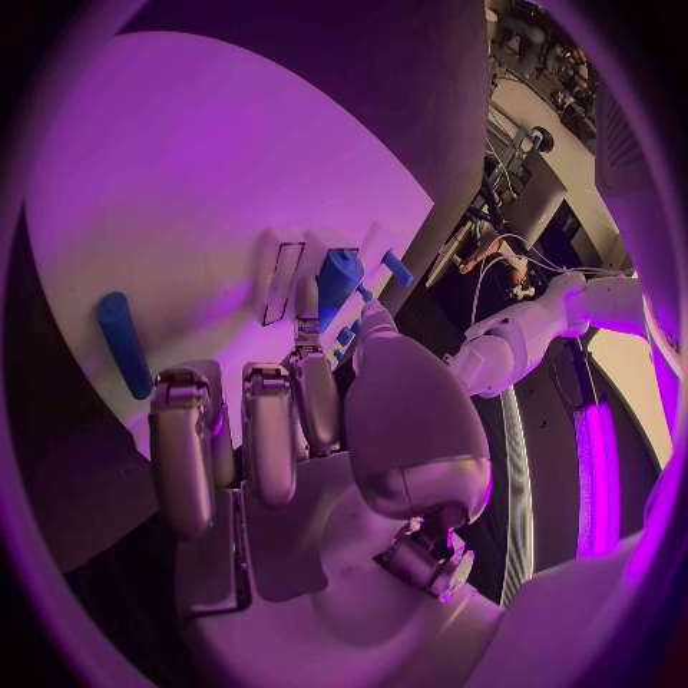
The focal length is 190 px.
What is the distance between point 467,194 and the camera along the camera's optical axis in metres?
0.402

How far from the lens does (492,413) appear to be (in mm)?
1966

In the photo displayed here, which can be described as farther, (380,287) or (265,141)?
(380,287)

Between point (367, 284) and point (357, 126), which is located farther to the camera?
point (367, 284)

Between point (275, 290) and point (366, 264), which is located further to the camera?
point (366, 264)

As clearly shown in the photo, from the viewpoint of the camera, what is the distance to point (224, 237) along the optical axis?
80 mm

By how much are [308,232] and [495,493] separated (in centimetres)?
224.5

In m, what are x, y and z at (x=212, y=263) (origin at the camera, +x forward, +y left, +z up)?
(0.083, 0.065, 0.033)

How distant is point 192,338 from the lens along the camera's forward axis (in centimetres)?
10.1

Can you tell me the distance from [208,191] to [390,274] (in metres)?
0.304

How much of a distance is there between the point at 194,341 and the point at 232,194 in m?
0.077

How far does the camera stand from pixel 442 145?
164mm

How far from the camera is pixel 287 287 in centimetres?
12.5

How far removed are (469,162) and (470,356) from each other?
0.298 m

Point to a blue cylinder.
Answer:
(122, 346)

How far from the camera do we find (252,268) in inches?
4.24

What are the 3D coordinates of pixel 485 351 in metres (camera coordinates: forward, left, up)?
(0.258, -0.236, -0.011)

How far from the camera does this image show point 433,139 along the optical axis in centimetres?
14.7
